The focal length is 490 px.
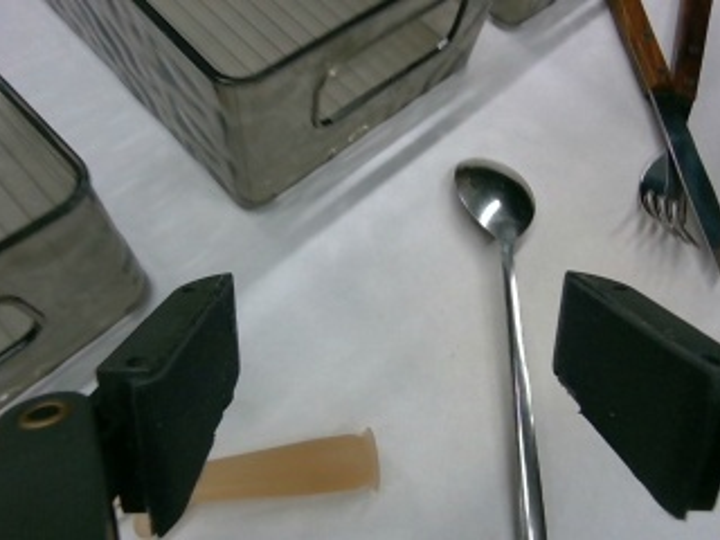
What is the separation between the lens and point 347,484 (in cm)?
16.5

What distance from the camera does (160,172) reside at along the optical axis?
214mm

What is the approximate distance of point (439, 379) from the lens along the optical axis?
0.192 meters

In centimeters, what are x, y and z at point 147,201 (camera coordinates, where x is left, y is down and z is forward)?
(9.0, -2.9, 20.7)

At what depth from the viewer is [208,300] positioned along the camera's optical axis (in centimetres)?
8.7

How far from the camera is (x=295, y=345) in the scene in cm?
19.1

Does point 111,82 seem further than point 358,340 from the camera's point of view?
Yes

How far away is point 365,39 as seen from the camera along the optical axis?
0.169 meters

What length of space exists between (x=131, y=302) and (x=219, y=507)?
0.079 meters

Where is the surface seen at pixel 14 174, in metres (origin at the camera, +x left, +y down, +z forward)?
(0.144, -0.040, 0.202)

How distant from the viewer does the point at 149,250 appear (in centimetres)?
19.9

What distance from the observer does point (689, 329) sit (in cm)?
7.5

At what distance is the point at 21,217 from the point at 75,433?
6.82 inches

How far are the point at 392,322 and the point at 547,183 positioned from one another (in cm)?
10.8

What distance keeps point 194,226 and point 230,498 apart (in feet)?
0.354

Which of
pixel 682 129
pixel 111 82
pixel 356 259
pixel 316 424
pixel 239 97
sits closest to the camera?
pixel 239 97

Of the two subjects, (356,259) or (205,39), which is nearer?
(356,259)
